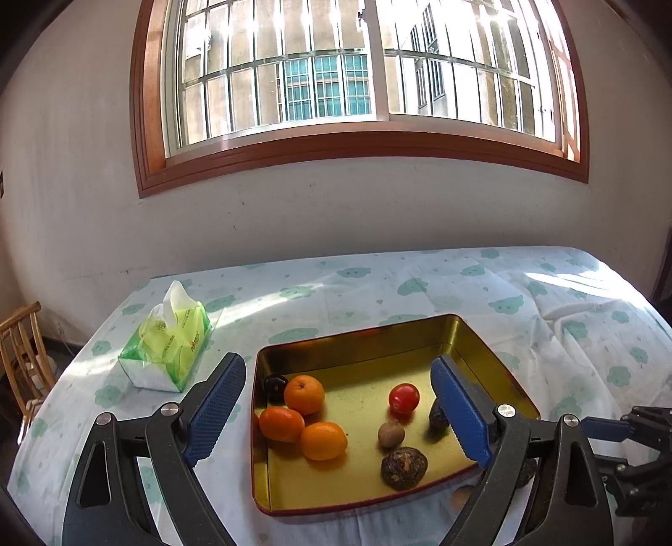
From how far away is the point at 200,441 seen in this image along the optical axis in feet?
0.213

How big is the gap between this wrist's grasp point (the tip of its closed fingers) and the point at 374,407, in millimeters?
148

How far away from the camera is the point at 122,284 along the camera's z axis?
2.516ft

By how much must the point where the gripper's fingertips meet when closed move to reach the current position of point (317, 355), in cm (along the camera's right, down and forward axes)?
(-2.2, 4.5, 15.0)

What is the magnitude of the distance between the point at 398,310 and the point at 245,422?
26.9cm

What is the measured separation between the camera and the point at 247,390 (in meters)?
0.268

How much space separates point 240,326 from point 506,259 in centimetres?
58.1

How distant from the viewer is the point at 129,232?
669 mm

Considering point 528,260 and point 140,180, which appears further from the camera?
point 140,180

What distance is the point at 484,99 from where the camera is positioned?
0.646 meters

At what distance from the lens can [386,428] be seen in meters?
0.198

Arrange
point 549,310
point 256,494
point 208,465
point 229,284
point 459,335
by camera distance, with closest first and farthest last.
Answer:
point 256,494 < point 208,465 < point 459,335 < point 549,310 < point 229,284

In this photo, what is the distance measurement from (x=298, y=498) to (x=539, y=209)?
0.920 m

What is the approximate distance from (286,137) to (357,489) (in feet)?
2.241

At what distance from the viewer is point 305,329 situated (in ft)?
1.196

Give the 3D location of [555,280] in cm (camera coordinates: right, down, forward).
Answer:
(48.1, -1.0, 42.0)

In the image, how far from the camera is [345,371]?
0.289m

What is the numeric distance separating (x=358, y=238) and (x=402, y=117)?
15.24 inches

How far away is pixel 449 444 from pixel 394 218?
1.874 feet

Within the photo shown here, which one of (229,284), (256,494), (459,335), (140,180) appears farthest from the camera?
(140,180)

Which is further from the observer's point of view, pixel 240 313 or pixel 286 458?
pixel 240 313

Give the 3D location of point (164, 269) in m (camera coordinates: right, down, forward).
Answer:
(-0.585, -0.050, 0.735)

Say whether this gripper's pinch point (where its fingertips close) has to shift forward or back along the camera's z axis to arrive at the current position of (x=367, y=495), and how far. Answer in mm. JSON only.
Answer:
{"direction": "forward", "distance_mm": 27}

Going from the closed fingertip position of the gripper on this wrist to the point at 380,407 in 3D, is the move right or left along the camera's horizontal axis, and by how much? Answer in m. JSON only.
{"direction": "right", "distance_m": 0.045}

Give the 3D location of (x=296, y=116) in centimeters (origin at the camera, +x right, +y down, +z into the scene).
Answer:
(-13.3, -55.1, 71.1)

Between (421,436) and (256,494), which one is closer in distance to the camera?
(256,494)

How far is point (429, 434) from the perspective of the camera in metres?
0.204
